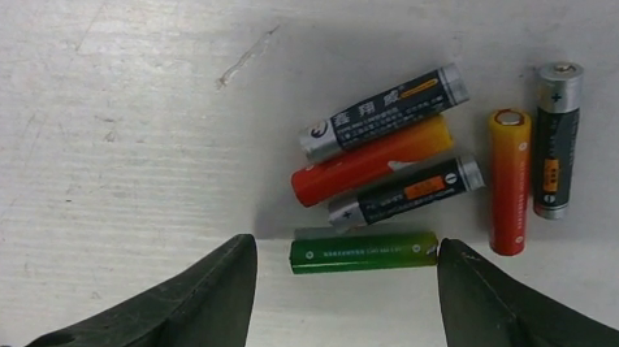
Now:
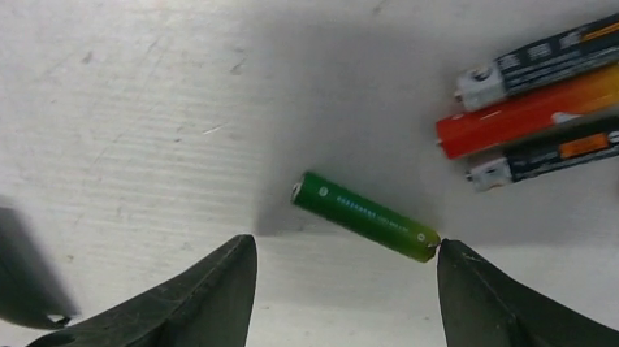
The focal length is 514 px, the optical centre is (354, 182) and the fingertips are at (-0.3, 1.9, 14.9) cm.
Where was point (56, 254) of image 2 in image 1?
out of view
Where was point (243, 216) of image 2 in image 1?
[141, 266]
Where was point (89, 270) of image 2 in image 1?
[7, 323]
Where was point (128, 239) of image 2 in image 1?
[39, 292]
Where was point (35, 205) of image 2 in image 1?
out of view
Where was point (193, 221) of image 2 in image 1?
[96, 272]
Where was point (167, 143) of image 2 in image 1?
[59, 204]
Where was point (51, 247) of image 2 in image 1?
out of view
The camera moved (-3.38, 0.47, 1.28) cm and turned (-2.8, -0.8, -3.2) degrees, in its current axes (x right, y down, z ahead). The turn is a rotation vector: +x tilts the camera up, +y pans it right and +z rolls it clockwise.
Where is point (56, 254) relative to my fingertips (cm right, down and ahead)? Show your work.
Match in image 1: out of view, so can't triangulate
Depth ≈ 16.7 cm
Right of the camera = (x - centre x) × depth / focal length = (56 - 354) × 16.7 / 514 = -9.7 cm
Down from the camera = (y - centre y) × depth / focal length = (254 - 182) × 16.7 / 514 = 2.3 cm
Offset = (right, down, depth) - fingertips = (-9.7, 2.3, 16.7) - (-0.3, 1.9, 14.9) = (-9.4, 0.4, 1.8) cm
Between the fingers? no
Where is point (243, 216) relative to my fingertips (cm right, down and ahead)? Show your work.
Match in image 1: (141, 266)
Lens distortion: small
Without the rotation = (141, 266) rotated by (2.8, 0.8, 3.2) degrees = (147, 228)
Parallax in x = 147 - 243 = -96 px
Pixels from centre = 147 - 354 = -207 px
Depth = (focal length × move right - pixels from centre × move ahead) / parallax = (514 × (-3.38) - (-207) × 1.28) / (-96) = (-1737.32 - (-264.96)) / (-96) = -1472.36 / (-96) = 15.3 cm
Right of the camera = (x - centre x) × depth / focal length = (243 - 354) × 15.3 / 514 = -3.3 cm
Down from the camera = (y - centre y) × depth / focal length = (216 - 182) × 15.3 / 514 = 1.0 cm
Offset = (right, down, depth) - fingertips = (-3.3, 1.0, 15.3) - (-0.3, 1.9, 14.9) = (-3.0, -0.9, 0.4) cm
Between the fingers? maybe
